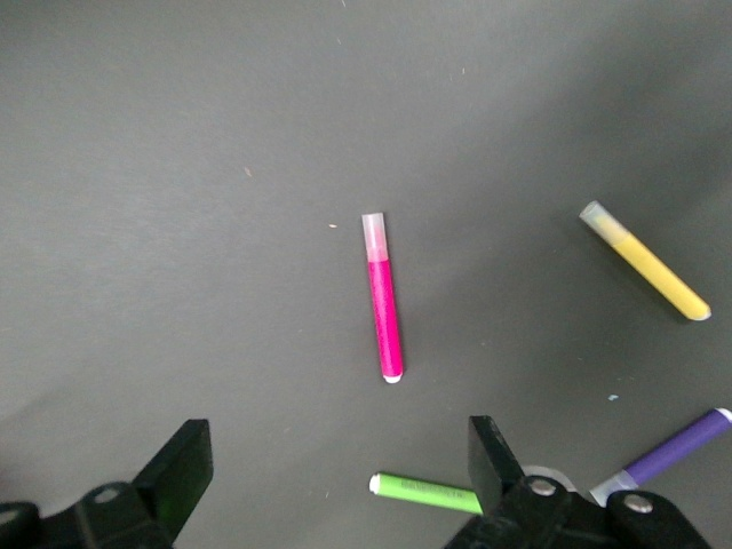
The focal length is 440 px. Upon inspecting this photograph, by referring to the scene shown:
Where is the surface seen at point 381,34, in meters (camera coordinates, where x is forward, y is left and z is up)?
(0.316, -0.009, 0.175)

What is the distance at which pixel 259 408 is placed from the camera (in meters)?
0.363

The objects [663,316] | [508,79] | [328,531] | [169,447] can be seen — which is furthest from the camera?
[328,531]

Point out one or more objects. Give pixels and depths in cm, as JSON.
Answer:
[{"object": "green marker", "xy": [430, 493], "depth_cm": 36.9}]

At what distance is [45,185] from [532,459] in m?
0.445

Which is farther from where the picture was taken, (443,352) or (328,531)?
(328,531)

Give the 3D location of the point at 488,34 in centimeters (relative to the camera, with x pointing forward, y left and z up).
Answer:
(31.8, -8.6, 17.7)

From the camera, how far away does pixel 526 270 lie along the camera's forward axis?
348 mm

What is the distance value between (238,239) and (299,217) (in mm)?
50

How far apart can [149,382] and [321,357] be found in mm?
142

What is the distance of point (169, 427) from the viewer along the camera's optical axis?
364 millimetres

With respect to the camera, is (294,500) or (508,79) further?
(294,500)

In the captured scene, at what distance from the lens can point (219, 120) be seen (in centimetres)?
32.3

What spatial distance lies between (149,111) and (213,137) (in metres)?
0.049

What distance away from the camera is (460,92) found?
0.324 m

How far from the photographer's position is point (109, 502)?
102 millimetres

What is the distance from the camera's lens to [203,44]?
0.314m

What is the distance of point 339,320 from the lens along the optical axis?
1.155ft
